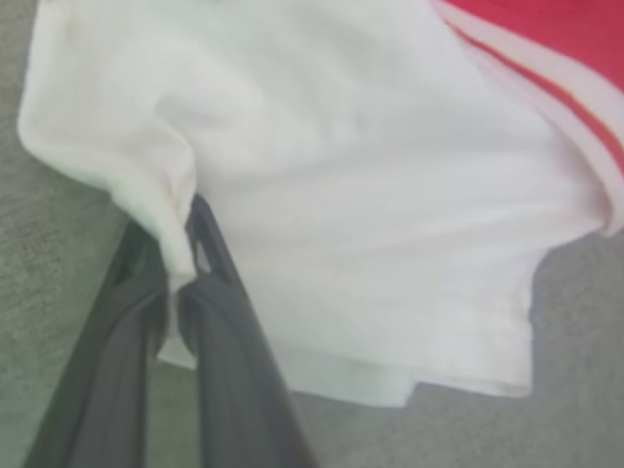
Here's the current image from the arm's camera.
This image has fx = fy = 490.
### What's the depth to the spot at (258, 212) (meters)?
Close to 0.101 m.

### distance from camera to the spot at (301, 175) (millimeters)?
About 102 mm from the camera.

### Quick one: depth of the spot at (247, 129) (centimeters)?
Somewhere near 9.5 cm.

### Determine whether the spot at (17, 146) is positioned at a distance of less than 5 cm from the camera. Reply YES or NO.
NO.

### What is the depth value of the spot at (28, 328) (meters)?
Roughly 0.086 m from the viewpoint.

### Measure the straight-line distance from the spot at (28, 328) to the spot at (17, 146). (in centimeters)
Close to 3.6 cm.

